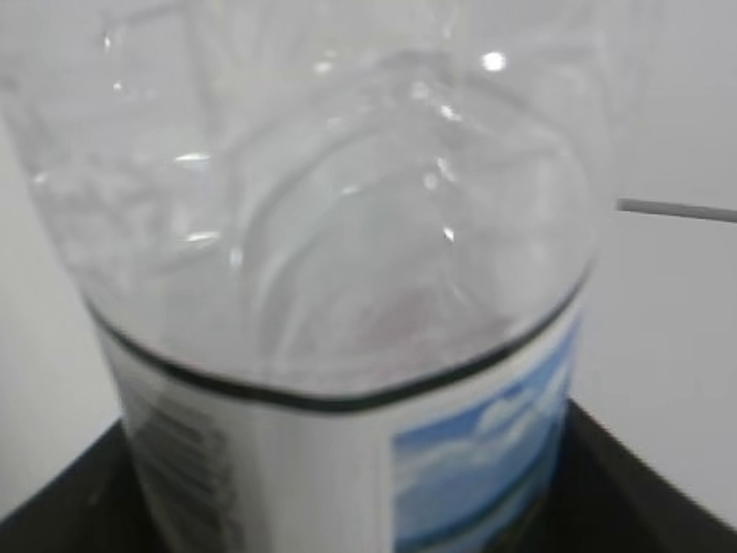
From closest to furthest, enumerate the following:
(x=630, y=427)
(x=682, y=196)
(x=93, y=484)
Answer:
(x=93, y=484) → (x=630, y=427) → (x=682, y=196)

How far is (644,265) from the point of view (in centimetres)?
36.4

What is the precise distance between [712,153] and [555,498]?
32.4 centimetres

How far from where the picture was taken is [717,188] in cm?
38.5

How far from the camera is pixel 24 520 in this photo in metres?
0.082

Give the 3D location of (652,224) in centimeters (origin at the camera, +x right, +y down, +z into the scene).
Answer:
(13.7, -2.5, 37.7)

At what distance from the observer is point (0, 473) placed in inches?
12.58

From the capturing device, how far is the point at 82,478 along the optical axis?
0.296 ft

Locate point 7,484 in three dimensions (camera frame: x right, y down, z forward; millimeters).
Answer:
(-151, 87, 323)

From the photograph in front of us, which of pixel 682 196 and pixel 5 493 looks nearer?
pixel 5 493

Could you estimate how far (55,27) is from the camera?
28.5cm

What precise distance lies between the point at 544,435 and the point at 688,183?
0.321m

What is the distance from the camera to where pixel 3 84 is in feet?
0.956

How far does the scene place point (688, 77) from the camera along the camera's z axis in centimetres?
36.7

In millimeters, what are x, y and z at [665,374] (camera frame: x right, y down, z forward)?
(128, 42, 336)

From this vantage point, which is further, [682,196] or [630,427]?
[682,196]

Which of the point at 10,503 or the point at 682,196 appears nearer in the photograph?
the point at 10,503

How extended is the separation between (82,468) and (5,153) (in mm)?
252

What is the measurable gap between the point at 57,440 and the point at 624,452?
0.312 m

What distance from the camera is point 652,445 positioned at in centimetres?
31.8

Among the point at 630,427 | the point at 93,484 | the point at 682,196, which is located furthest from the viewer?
the point at 682,196

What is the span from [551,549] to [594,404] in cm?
23.0

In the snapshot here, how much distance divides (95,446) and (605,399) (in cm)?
26.5
